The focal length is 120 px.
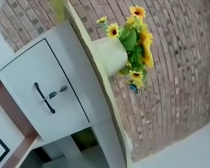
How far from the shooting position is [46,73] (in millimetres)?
321

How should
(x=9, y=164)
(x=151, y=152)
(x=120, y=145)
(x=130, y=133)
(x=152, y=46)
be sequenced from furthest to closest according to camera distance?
1. (x=151, y=152)
2. (x=130, y=133)
3. (x=152, y=46)
4. (x=120, y=145)
5. (x=9, y=164)

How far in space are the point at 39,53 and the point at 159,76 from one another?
101.2 cm

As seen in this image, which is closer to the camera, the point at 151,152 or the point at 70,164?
the point at 70,164

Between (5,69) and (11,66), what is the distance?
0.024 meters

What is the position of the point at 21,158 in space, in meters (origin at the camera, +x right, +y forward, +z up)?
(-0.273, 0.272, -0.247)

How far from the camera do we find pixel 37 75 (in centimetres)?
31.4

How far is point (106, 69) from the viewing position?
32.4 centimetres

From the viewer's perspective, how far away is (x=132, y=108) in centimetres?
108.4

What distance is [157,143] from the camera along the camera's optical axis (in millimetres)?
1300

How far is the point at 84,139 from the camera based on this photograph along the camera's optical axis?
942mm

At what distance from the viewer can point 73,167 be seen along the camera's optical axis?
759 mm

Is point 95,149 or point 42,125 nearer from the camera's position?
point 42,125

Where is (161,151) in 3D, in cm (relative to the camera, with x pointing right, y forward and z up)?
(76.4, 135.9, -76.3)

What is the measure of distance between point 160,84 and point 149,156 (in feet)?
2.876

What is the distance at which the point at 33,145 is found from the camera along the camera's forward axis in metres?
0.347

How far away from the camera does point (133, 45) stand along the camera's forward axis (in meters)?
0.318

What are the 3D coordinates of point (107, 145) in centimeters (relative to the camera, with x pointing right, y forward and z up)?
(2.3, 45.2, -24.8)

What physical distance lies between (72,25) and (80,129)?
325mm

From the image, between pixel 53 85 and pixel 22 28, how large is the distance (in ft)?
2.265

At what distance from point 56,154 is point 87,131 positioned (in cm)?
37.4

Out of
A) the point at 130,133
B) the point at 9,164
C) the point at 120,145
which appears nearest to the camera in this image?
the point at 9,164
